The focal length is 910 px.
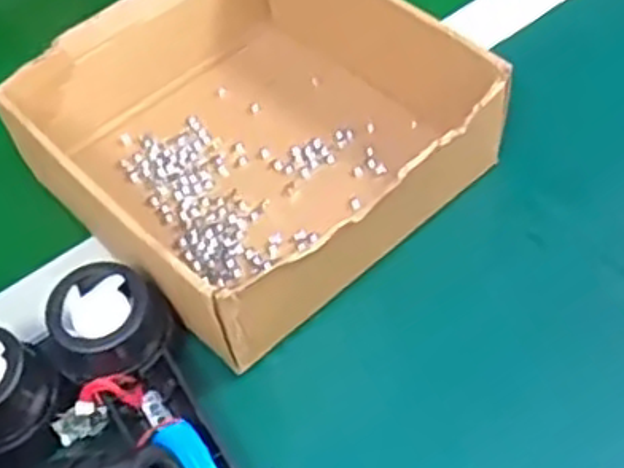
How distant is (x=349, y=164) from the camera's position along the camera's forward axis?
0.529 m

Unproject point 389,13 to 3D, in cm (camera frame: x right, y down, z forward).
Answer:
(4.5, -12.7, 51.9)

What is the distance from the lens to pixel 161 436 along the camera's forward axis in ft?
1.374

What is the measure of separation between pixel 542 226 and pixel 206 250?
18.8 centimetres

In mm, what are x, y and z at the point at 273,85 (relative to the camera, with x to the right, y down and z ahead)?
(-25, -95, 573)

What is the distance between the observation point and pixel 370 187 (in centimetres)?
52.0

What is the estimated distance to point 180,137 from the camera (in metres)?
0.556

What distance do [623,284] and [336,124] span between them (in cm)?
19.2

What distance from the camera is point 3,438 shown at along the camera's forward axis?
0.419 meters

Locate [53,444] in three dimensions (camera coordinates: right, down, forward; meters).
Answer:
(-0.119, 0.097, 0.425)

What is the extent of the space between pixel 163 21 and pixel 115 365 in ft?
0.775

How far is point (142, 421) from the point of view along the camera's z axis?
0.434m

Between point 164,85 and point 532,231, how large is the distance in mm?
245

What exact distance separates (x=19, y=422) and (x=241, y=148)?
20.7cm

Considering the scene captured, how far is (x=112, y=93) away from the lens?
0.557 m

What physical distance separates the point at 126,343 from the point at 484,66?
0.235 m

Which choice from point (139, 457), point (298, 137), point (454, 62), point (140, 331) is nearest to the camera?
point (139, 457)

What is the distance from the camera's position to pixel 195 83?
0.579 meters

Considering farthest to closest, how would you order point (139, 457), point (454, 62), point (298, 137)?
1. point (298, 137)
2. point (454, 62)
3. point (139, 457)

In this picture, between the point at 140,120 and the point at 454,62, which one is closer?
the point at 454,62

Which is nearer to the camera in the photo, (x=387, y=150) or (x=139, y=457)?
(x=139, y=457)

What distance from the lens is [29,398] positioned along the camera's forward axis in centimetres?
42.8

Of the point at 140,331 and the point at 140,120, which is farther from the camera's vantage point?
the point at 140,120
